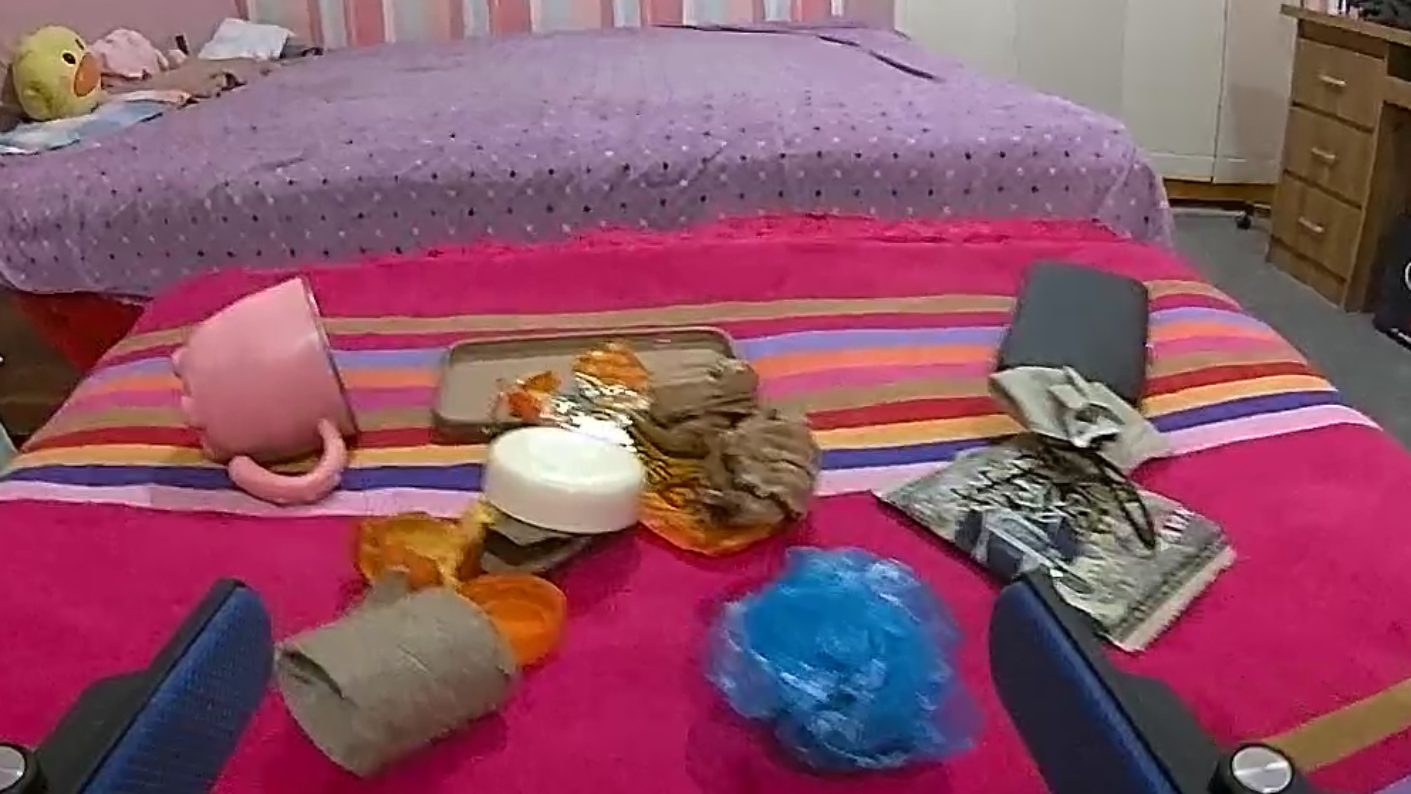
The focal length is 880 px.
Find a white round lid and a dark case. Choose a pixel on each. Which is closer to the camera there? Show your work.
White round lid: at (563, 479), depth: about 30.8 cm
Dark case: at (1082, 327), depth: about 43.5 cm
Comparison: 30.8 < 43.5
Answer: white round lid
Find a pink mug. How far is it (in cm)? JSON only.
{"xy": [265, 370], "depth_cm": 35.4}
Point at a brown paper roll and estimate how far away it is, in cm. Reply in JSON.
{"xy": [399, 678], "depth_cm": 22.1}
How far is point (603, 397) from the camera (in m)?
0.403
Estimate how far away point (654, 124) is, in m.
1.185
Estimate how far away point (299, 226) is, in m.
1.122
